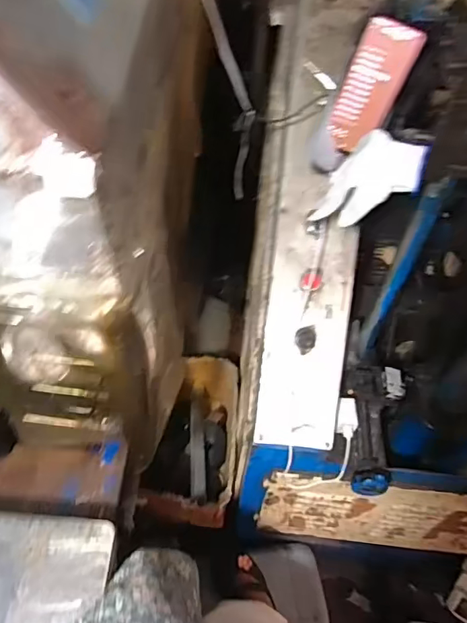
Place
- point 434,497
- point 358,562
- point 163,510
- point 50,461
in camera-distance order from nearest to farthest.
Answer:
point 50,461
point 434,497
point 163,510
point 358,562

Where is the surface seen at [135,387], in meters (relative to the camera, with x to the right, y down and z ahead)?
(-0.128, 0.101, 0.641)

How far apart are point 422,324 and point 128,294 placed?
3.274 ft

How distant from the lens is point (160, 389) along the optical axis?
2.334 feet

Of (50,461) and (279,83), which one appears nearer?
(50,461)

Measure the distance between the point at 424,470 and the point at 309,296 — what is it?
0.399 metres

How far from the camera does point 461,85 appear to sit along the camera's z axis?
0.581 m

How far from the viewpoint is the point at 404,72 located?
2.448 feet

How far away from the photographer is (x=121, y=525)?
32.66 inches

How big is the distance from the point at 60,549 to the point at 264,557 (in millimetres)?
728

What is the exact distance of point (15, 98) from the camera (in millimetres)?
347

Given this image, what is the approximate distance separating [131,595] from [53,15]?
1.737ft

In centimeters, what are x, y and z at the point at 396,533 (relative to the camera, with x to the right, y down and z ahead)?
(33.8, 47.0, 105.3)

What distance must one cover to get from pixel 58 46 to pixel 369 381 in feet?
2.454

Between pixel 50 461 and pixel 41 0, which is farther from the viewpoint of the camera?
pixel 50 461

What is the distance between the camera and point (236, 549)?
48.33 inches

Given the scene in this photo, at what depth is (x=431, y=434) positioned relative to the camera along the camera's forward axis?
3.007ft

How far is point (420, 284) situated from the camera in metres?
1.280

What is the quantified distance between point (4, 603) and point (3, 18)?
562 millimetres

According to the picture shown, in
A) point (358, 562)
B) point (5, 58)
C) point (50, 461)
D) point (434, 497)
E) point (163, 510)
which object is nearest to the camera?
point (5, 58)

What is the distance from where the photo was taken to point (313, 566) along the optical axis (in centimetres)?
110.9

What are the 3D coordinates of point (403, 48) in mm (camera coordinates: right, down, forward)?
(206, -318, 726)
